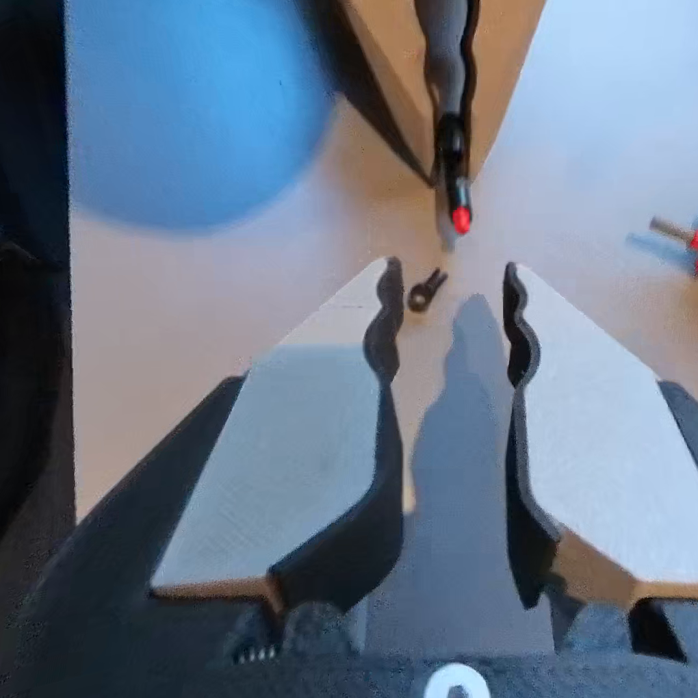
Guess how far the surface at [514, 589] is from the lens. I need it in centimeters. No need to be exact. 15
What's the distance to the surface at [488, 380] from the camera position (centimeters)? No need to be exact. 17
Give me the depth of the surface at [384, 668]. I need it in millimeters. 54
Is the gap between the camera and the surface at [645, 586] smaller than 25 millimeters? no
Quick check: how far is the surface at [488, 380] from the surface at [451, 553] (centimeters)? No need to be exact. 5
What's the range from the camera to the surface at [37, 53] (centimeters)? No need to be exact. 34
